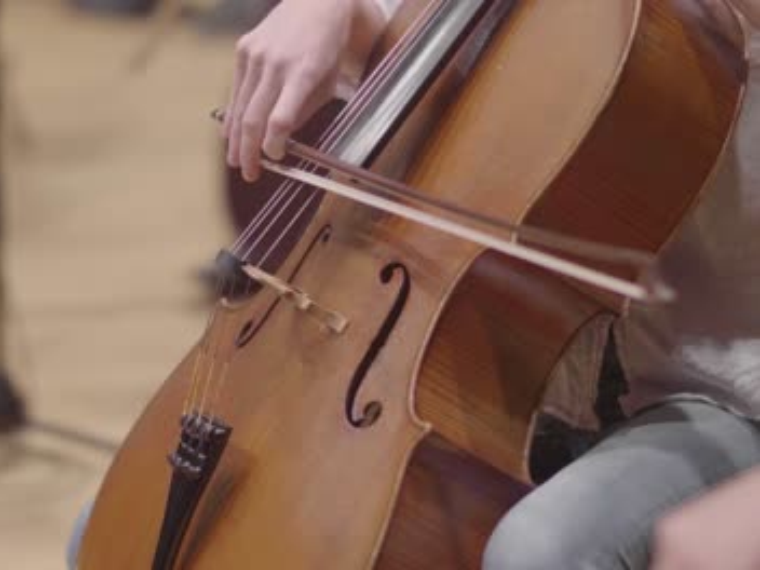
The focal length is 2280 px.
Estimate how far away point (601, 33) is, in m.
1.75
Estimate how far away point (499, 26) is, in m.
1.82
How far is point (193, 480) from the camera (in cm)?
172.7
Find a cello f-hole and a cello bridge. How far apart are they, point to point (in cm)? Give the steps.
Cello f-hole: pixel (376, 350), depth ~ 173.0 cm
Cello bridge: pixel (299, 301), depth ~ 179.0 cm
Difference across the image ~ 6.9 cm
Depth difference = 179.0 - 173.0 = 6.0 cm
Total distance = sqrt(difference across the image**2 + depth difference**2) = sqrt(6.9**2 + 6.0**2) = 9.1 cm
